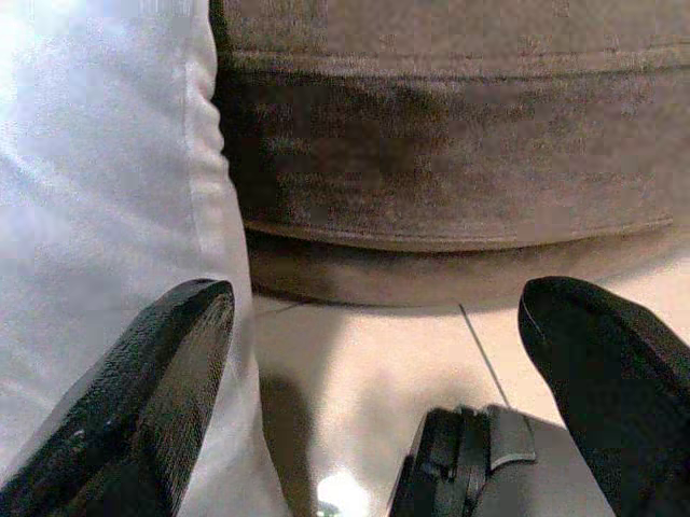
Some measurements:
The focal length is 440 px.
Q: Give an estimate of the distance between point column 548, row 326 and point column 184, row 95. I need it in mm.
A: about 135 millimetres
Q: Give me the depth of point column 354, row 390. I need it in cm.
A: about 43.1 centimetres
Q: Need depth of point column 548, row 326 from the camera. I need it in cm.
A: about 9.4 centimetres
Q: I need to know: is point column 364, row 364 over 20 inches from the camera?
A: no
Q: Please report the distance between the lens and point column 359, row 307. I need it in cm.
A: about 46.9 centimetres
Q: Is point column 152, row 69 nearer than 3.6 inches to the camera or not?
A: no
